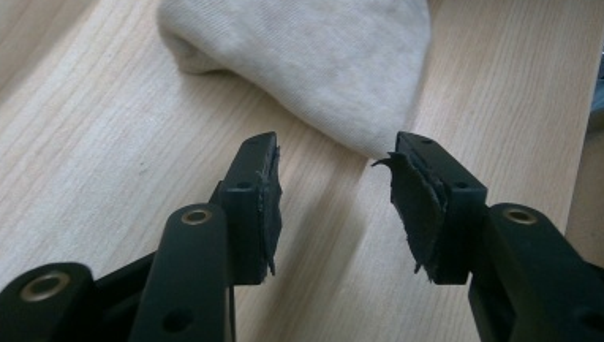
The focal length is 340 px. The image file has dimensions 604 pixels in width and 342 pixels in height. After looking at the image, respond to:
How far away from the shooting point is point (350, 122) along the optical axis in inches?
4.42

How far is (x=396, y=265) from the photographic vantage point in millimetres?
121

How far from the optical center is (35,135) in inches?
4.58

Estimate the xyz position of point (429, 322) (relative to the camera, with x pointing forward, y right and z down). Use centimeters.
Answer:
(11.7, 4.4, 5.2)

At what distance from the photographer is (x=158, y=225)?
114 mm

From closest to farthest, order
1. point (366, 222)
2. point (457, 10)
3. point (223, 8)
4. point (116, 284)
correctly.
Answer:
1. point (116, 284)
2. point (223, 8)
3. point (366, 222)
4. point (457, 10)

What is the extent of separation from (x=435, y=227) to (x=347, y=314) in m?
0.057

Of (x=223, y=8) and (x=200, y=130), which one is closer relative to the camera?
(x=223, y=8)

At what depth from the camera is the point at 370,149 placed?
115 mm

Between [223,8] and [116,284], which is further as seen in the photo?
[223,8]

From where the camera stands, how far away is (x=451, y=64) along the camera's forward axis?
0.147 metres

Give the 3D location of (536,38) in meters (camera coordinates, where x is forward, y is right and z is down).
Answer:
(0.158, 0.112, -0.063)

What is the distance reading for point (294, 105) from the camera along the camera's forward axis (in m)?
0.117

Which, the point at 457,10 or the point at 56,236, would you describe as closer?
the point at 56,236

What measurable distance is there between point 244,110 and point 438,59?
3.44 inches

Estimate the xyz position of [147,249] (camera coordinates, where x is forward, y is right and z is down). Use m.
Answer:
(0.112, -0.049, 0.025)

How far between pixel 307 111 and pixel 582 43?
0.149 metres

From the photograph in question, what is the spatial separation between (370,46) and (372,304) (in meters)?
0.091

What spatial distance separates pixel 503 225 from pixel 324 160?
2.82 inches

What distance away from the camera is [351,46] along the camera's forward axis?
121 millimetres

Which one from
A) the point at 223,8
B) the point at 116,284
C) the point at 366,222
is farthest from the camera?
the point at 366,222

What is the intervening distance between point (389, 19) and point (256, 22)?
0.054 m

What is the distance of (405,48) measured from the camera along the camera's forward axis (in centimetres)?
13.2
